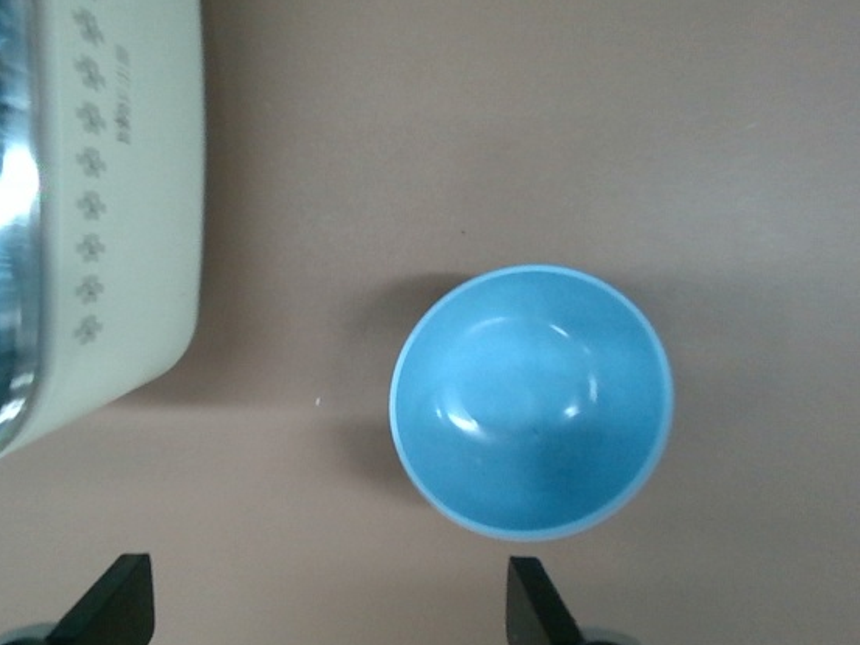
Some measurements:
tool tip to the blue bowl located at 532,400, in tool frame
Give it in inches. Right: 3.9 inches, up: 1.1 inches, forward: 6.5 inches.
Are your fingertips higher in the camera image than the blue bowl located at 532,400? No.
